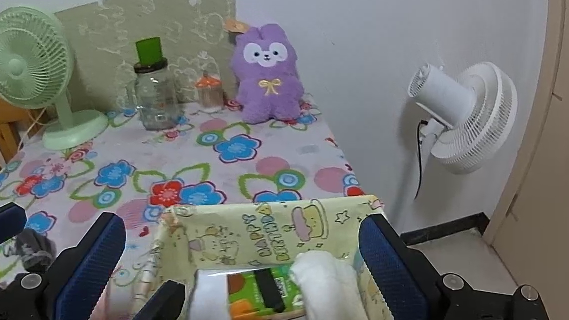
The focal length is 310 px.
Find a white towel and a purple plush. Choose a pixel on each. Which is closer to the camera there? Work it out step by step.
White towel: at (325, 279), depth ~ 22.7 cm
Purple plush: at (264, 56), depth ~ 61.4 cm
Compare the depths: 22.7 < 61.4
Closer to the camera: white towel
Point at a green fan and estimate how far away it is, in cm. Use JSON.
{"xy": [28, 60], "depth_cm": 45.9}
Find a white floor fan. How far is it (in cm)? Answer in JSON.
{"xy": [472, 110], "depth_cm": 55.3}
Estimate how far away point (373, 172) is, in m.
0.878
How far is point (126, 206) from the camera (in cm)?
42.1
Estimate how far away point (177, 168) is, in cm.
50.0
